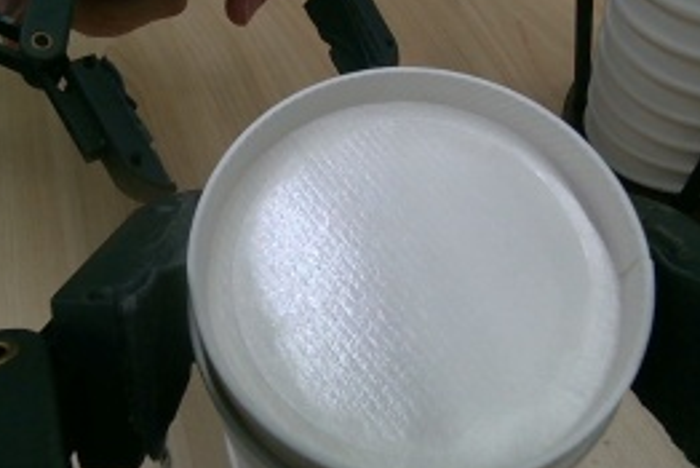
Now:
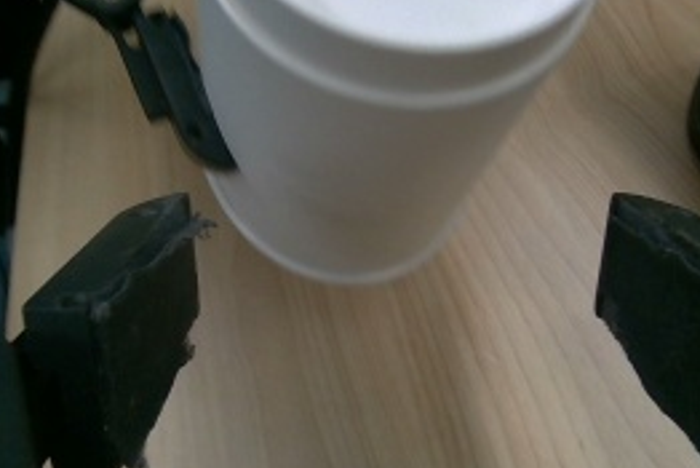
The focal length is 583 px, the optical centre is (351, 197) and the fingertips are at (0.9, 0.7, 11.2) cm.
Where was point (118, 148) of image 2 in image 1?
[28, 192]
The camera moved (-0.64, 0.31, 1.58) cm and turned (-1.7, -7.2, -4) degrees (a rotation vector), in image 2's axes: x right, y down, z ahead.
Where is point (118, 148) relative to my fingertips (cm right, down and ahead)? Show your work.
Match in image 1: (28, 192)
Lens distortion: small
With the camera's turn undone = (28, 192) rotated by (1.7, 7.2, 4) degrees = (119, 157)
Disparity in y = 157 - 148 = 9 px, too small to triangulate
Depth by eye ≈ 32.4 cm
Right of the camera = (x - centre x) × depth / focal length = (118 - 351) × 32.4 / 583 = -12.9 cm
Down from the camera = (y - centre y) × depth / focal length = (148 - 197) × 32.4 / 583 = -2.7 cm
From the fingertips = (right, down, depth) - fingertips = (-12.9, -2.7, 32.4) - (0.9, 0.7, 11.2) = (-13.8, -3.4, 21.2) cm
Between the fingers? no
